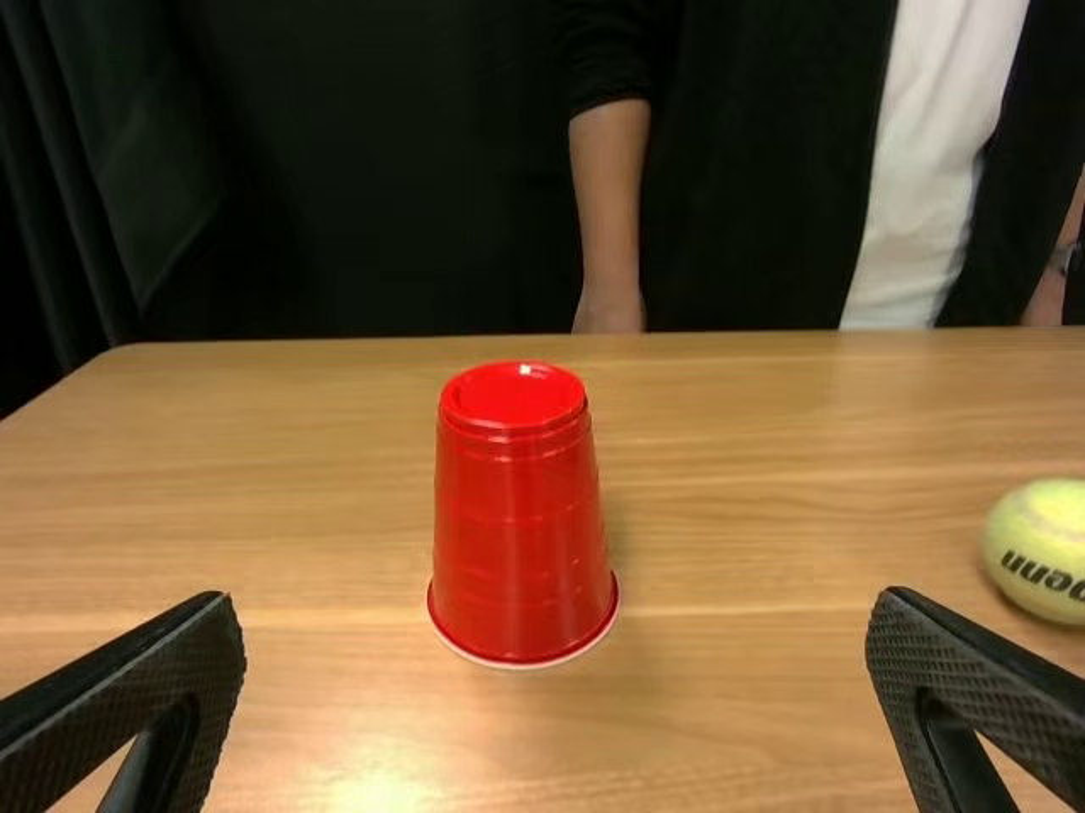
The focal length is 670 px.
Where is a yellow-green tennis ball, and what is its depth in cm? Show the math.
Location: (1041, 549)
Edges: (1032, 481), (1032, 613)
Size in the image = 613 − 481 = 132 px
True size ≈ 6.0 cm
Depth = focal length × true size / size in the image = 670 × 6.0 / 132 = 30.5 cm
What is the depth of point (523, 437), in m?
0.259
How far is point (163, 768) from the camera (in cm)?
6.5
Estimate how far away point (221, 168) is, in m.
0.655
